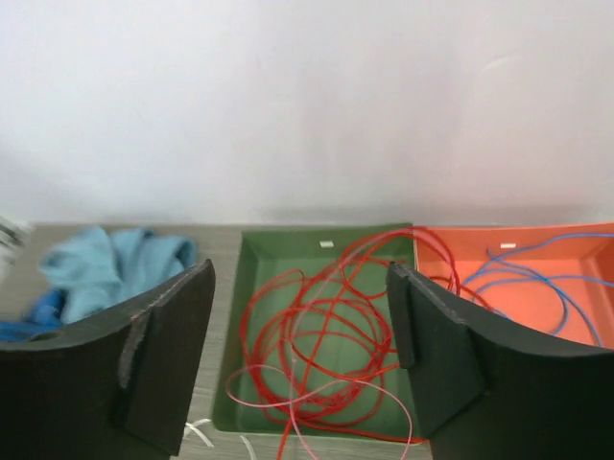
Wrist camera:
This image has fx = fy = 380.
<question>Is the orange tray seen at (531, 304) within 200 mm of the gripper fingertips along a straight line?
A: Yes
B: No</question>
<answer>B: No</answer>
<question>As pictured, are the gripper fingers to the right or the left of the green tray seen at (271, 253)?
A: left
B: right</question>
<answer>B: right</answer>
<question>which way from the teal cloth seen at (103, 268) are the jaws in the image, right or left?
A: right
B: left</question>
<answer>A: right</answer>
<question>Advancing 300 mm: do the gripper fingertips pass the green tray seen at (271, 253)?
A: Yes
B: No</question>
<answer>A: Yes</answer>
